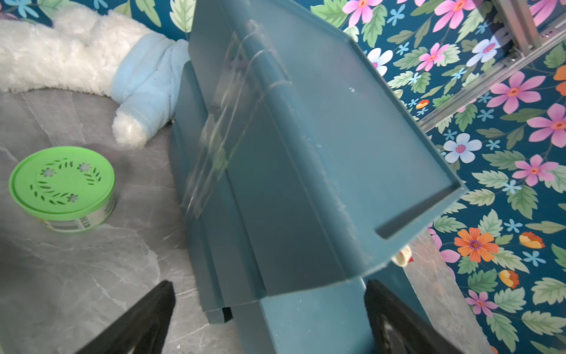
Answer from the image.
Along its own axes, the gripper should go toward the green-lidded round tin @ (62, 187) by 7.5 inches to the left and 0.1 inches up.
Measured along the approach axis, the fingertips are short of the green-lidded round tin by 3.6 inches.
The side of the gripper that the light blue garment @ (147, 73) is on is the left.
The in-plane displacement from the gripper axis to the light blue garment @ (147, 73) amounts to 6.2 inches to the left and 3.4 inches up.
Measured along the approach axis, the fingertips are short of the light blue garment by 8.4 inches.
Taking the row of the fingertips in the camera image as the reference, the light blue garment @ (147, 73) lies above it.
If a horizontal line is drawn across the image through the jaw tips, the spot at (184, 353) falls below it.
